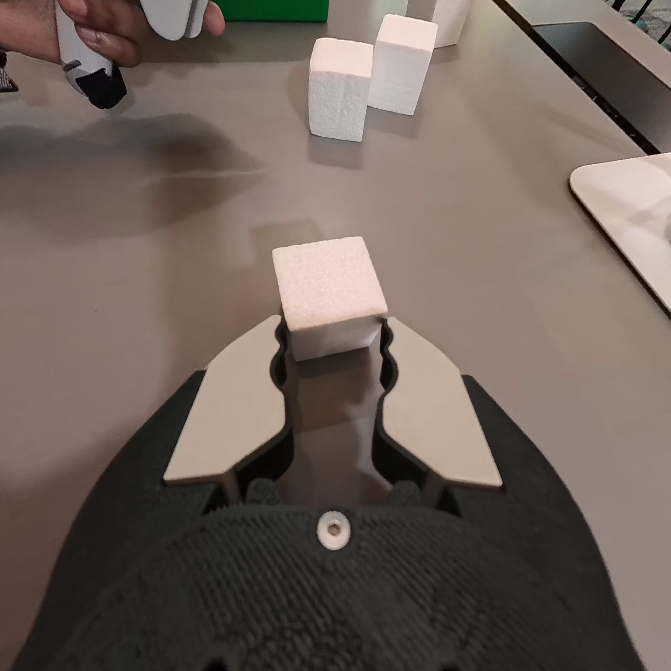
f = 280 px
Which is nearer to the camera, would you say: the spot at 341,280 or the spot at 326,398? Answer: spot at 341,280
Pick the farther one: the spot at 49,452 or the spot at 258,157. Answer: spot at 258,157
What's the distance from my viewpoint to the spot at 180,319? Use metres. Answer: 0.180
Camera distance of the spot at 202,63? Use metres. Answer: 0.290
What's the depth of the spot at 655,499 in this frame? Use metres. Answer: 0.155
